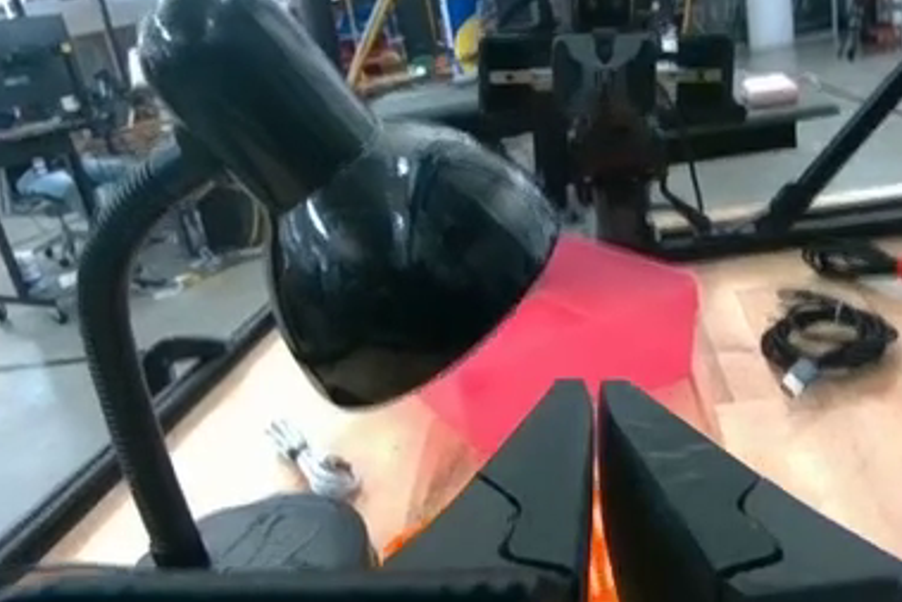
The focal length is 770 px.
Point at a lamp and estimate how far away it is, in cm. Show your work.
Location: (412, 234)
Endpoints: (155, 15), (480, 339)
Size in the image = sqrt((480 - 155)**2 + (339 - 15)**2) = 459 px
Physical size ~ 15.8 cm
Distance from the camera = focal length * physical size / size in the image = 770 * 15.8 / 459 = 26.5 cm
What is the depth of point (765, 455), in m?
0.415
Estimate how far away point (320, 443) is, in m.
0.523
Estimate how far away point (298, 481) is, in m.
0.481
